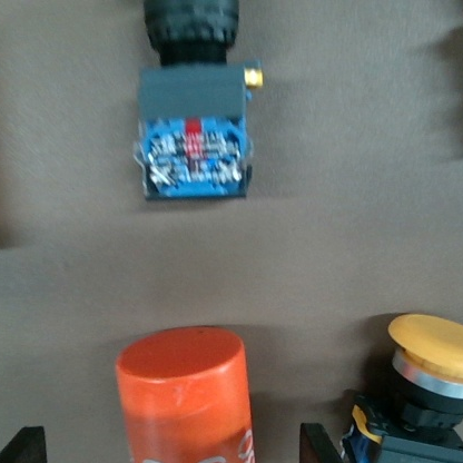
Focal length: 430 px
Question: When the wrist drifts left in the image from above the yellow-capped button at (433, 403), is it going toward or away from the upright orange cylinder at (186, 423)?
Answer: toward

Question: Between saying the yellow-capped button at (433, 403) is on the photo's right and saying it is on the photo's left, which is accurate, the first or the second?
Answer: the first

